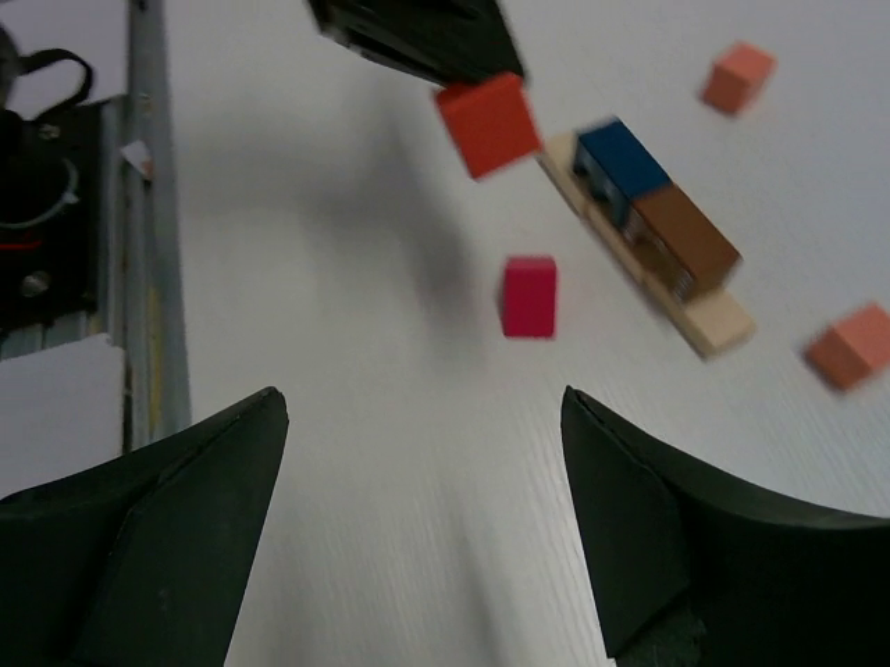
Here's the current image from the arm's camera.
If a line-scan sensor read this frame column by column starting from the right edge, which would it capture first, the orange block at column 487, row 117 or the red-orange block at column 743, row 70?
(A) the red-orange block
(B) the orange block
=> (A) the red-orange block
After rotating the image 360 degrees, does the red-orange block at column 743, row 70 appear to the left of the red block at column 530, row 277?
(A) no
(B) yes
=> (A) no
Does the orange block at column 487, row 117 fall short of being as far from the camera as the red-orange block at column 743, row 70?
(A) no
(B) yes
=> (B) yes
